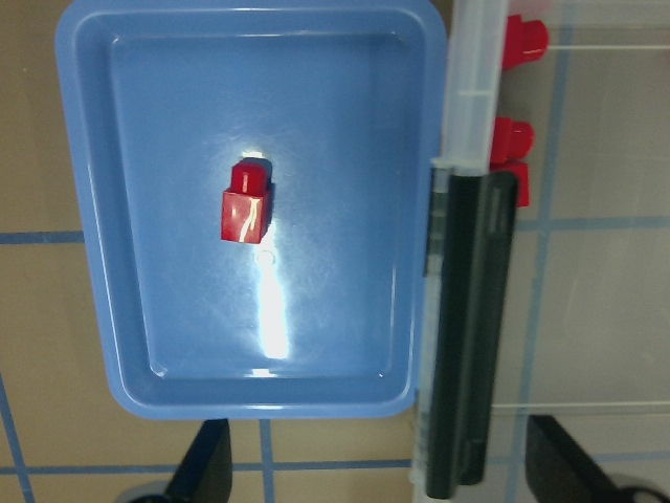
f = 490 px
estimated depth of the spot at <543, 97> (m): 0.360
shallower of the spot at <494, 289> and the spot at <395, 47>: spot at <494, 289>
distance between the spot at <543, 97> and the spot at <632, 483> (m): 0.381
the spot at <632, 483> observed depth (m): 0.470
